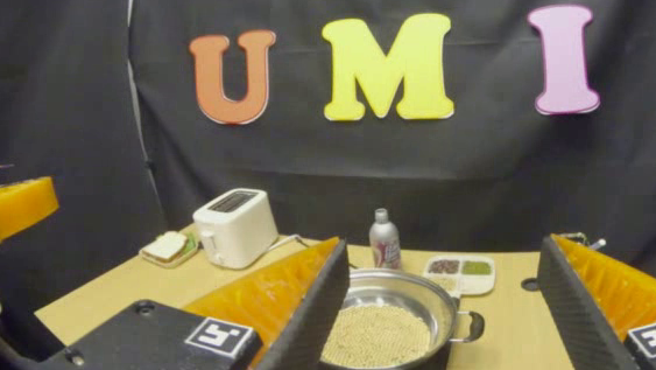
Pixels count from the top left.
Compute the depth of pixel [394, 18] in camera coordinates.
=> The depth is 88.6 centimetres.
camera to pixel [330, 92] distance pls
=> Approximately 101.2 centimetres.
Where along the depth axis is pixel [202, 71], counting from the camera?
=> Roughly 115.4 centimetres from the viewpoint.
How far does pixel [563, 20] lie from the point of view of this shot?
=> Pixel [563, 20] sits about 68.6 centimetres away.
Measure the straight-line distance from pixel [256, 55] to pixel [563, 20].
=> Roughly 87.1 centimetres in a straight line.
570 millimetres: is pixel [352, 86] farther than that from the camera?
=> Yes
